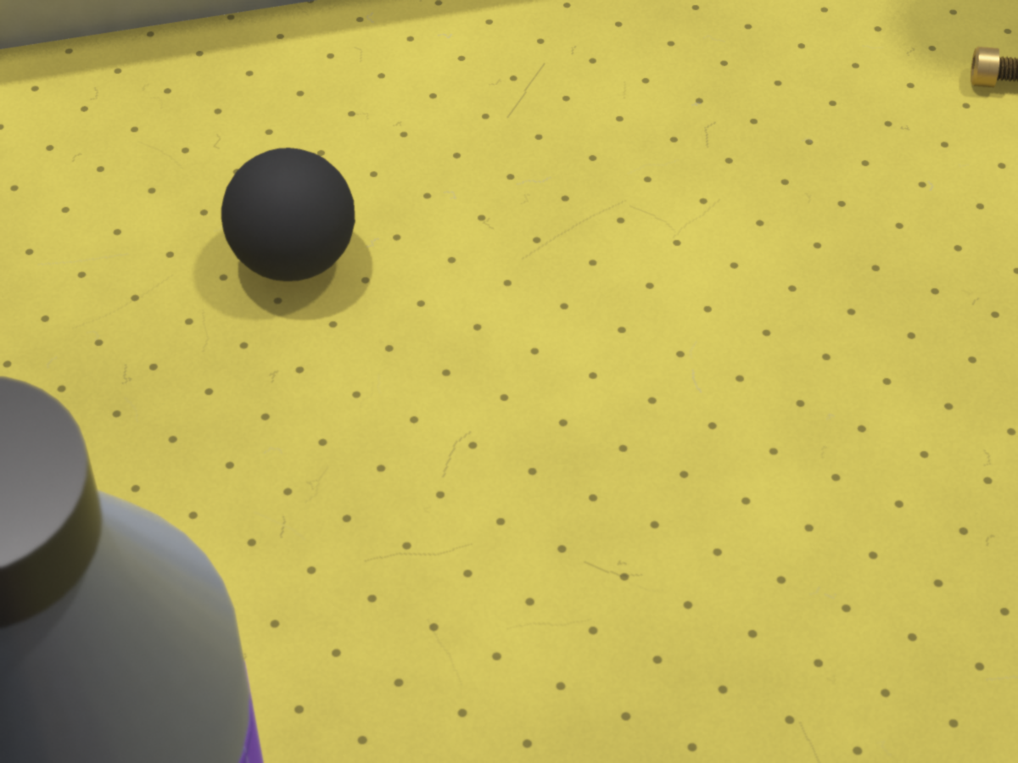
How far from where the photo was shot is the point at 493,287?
19.29 inches

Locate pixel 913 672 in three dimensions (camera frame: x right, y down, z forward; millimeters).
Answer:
(79, 57, 433)

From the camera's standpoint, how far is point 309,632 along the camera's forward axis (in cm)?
43.8

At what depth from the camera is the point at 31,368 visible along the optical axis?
0.476 meters

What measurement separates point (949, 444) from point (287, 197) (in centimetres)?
14.9

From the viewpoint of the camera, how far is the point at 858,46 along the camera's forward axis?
535mm

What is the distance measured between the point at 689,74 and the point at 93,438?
0.168 metres

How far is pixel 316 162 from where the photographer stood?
476 mm

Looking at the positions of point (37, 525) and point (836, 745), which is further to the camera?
point (836, 745)

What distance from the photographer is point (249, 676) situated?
1.417 ft

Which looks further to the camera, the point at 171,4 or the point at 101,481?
the point at 171,4

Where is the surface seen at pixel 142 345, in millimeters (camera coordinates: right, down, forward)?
(-79, -8, 480)

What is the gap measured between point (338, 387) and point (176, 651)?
0.590 feet

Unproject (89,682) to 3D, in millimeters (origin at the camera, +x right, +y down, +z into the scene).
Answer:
(-54, 39, 286)

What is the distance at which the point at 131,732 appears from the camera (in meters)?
0.292

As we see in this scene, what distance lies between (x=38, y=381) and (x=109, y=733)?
0.642ft

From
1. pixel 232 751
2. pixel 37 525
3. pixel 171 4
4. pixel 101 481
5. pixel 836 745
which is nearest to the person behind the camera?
pixel 37 525

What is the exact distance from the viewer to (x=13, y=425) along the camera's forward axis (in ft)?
0.907

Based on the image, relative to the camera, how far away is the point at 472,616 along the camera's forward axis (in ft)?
1.443

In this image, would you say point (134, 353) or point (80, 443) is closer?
point (80, 443)

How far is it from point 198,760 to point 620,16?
28.6 centimetres

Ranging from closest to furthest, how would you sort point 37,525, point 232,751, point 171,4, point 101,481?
1. point 37,525
2. point 232,751
3. point 101,481
4. point 171,4

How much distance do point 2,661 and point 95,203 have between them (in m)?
0.239
